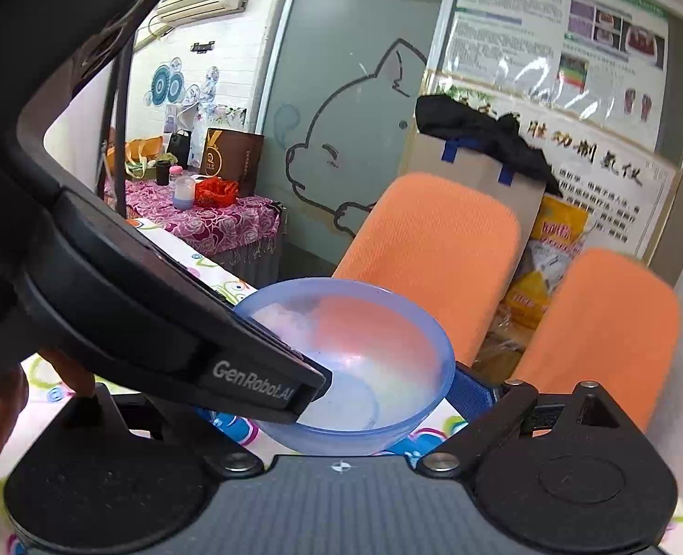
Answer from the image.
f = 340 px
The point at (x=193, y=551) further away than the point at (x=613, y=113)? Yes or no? no
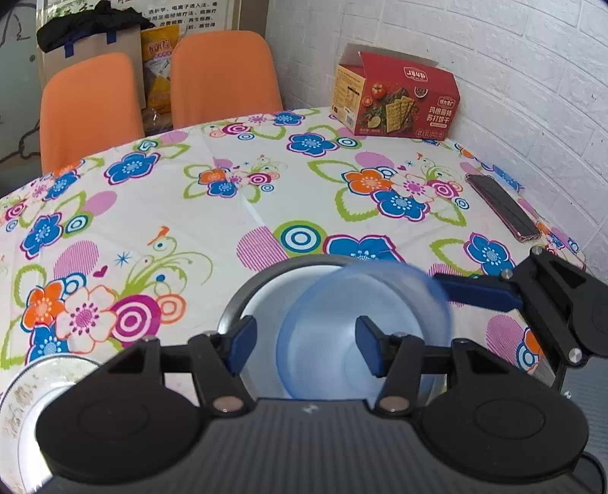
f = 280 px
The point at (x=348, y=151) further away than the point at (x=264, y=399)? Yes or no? yes
